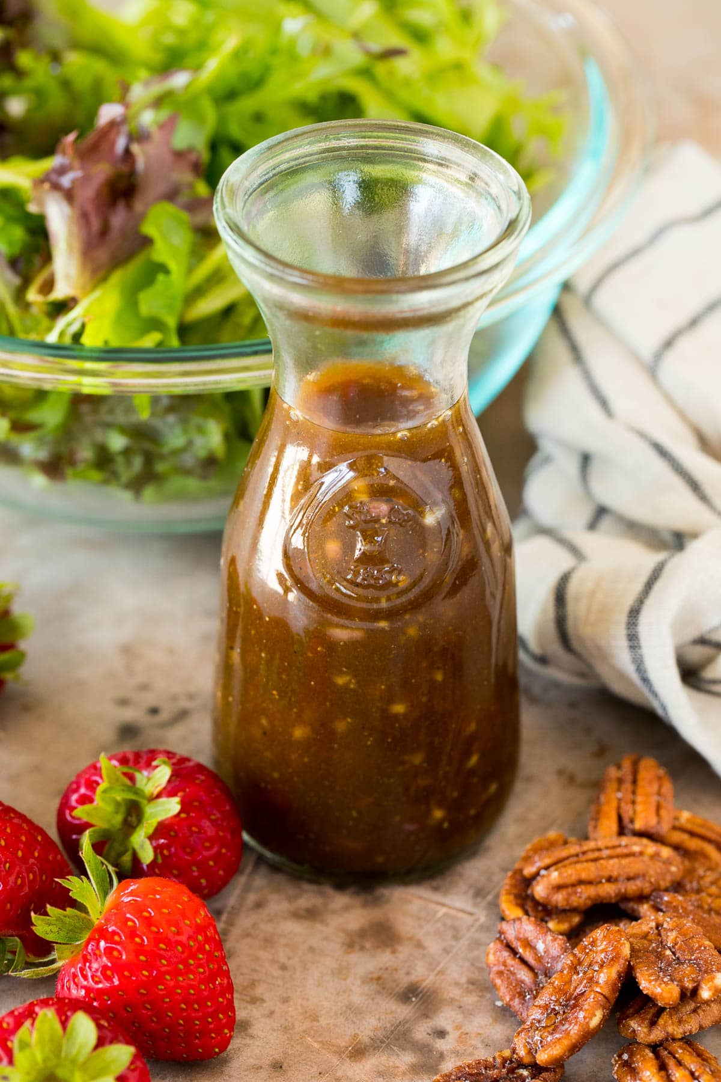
**Actual length of the bottle rim at 381,143, please.**
Approx. 0.066 m.

**Actual length of the strawberry at 144,961, please.**
Approx. 0.048 m.

**Actual length of the bottle mouth, please.**
Approx. 0.067 m.

**Actual length of the glass bottle, please.**
Approx. 0.161 m.

**Actual length of the candied pecan at 601,871, please.**
Approx. 0.036 m.

**Actual length of the bottle neck, please.**
Approx. 0.040 m.

